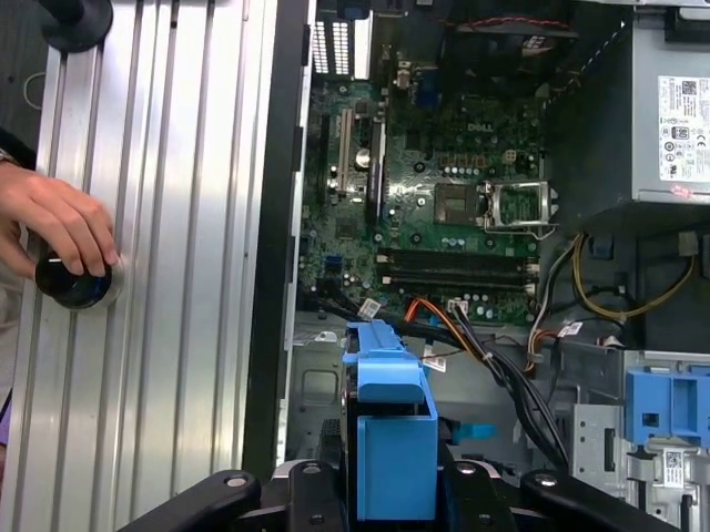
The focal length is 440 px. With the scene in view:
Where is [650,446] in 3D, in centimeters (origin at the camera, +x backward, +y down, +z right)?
(-28.8, 11.6, 19.8)

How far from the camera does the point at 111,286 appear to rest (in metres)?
0.448

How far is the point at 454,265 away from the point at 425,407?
334 millimetres

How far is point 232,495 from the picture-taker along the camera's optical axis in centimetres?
9.8

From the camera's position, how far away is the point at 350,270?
442mm

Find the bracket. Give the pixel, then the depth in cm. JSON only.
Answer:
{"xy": [394, 444], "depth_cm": 10.9}

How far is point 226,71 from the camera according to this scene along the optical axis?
485mm

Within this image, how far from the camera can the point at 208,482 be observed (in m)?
0.104

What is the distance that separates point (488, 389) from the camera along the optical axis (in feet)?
1.458

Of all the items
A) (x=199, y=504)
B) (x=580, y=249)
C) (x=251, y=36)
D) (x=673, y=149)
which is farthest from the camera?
(x=251, y=36)

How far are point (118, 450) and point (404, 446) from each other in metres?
0.448

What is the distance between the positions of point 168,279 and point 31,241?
136 millimetres

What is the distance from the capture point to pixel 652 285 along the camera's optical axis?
42.2cm

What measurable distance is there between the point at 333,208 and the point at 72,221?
0.246 meters

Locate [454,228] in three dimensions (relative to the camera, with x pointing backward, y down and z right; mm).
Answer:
(-447, -43, 103)

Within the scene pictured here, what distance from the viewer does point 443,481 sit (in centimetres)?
11.0

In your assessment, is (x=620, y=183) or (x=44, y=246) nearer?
(x=620, y=183)

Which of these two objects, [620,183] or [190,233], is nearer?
[620,183]
